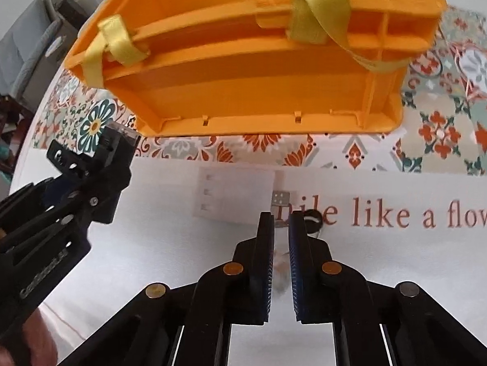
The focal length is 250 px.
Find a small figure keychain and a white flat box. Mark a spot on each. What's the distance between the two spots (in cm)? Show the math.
Small figure keychain: at (282, 272), depth: about 19.7 cm
White flat box: at (236, 195), depth: about 21.5 cm
Gap across the image: about 7.6 cm
Depth gap = 21.5 - 19.7 = 1.8 cm
Total distance = sqrt(gap across the image^2 + depth gap^2) = sqrt(7.6^2 + 1.8^2) = 7.8 cm
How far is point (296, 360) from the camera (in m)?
0.163
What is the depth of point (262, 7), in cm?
11.4
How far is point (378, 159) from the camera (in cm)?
22.2
